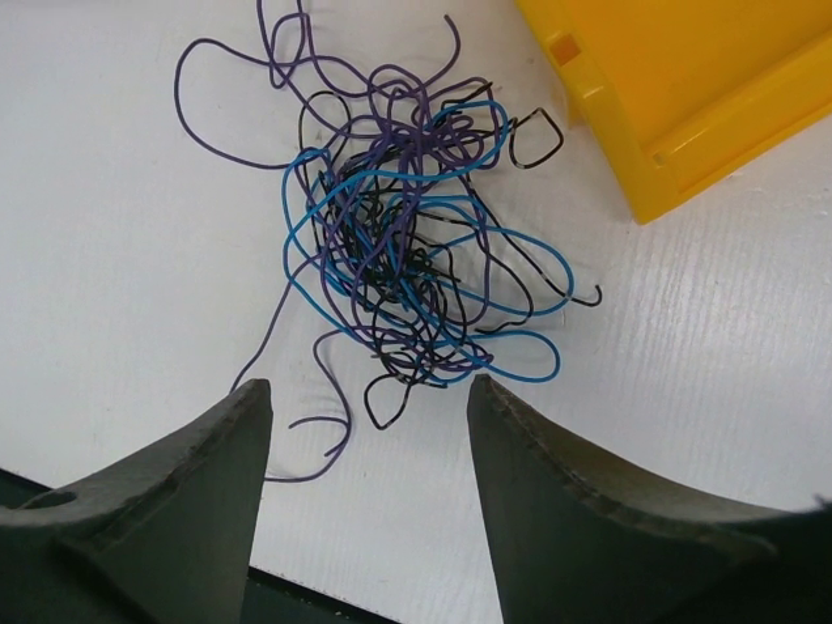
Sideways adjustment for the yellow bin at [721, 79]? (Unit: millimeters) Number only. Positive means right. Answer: +138
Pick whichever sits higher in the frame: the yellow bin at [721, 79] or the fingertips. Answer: the yellow bin at [721, 79]
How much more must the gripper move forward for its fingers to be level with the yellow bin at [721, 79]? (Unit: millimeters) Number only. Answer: 123
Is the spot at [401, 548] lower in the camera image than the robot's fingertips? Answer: yes
